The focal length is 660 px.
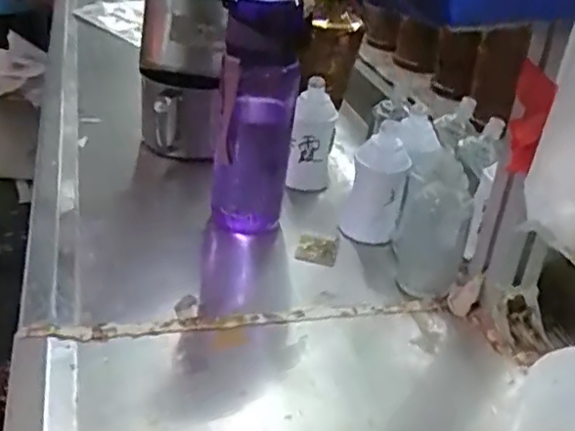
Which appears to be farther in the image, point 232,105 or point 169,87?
point 169,87

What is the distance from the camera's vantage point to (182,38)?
0.672m

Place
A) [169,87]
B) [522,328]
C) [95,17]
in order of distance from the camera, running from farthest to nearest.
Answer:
[95,17], [169,87], [522,328]

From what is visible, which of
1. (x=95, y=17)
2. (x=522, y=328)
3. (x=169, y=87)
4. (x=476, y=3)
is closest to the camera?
(x=476, y=3)

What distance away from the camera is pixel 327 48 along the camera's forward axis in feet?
2.393

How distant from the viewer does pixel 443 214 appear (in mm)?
557

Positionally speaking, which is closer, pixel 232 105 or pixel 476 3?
pixel 476 3

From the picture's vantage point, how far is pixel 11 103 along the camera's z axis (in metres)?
1.527

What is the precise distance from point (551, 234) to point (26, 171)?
162.0 cm

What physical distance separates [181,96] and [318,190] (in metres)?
0.178

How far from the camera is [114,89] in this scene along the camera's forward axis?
90.4 centimetres

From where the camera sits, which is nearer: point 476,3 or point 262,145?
point 476,3

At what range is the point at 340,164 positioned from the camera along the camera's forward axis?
2.630 ft

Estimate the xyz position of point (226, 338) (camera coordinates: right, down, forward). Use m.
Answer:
(-0.049, 0.099, 0.529)

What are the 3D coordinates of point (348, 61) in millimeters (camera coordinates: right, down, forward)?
(70, -178, 758)

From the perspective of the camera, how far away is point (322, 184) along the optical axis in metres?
0.722

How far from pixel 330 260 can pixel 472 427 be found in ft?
0.652

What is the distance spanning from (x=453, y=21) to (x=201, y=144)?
0.402 m

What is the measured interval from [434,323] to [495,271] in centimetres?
6.6

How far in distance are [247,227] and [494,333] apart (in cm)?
23.9

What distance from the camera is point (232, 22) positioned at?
54.9 centimetres

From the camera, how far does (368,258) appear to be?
0.656 meters

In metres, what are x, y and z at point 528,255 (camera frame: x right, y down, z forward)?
(0.193, 0.032, 0.531)
